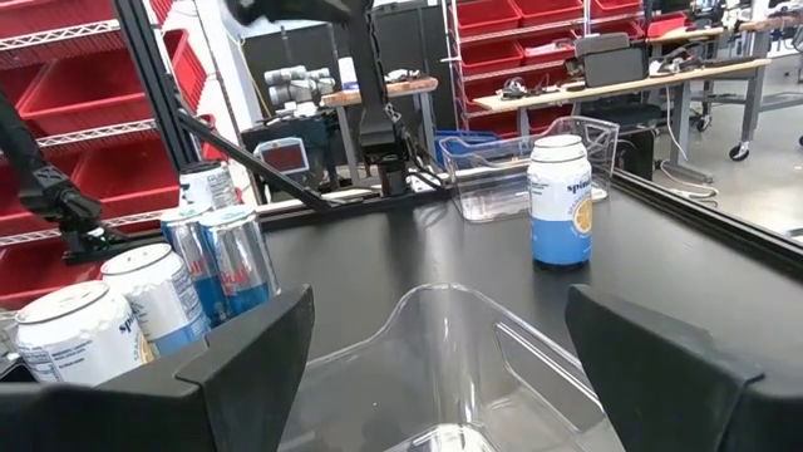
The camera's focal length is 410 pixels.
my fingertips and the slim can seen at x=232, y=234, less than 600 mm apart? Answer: Yes.
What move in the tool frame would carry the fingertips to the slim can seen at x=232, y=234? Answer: Left 168 mm / down 82 mm / forward 256 mm.
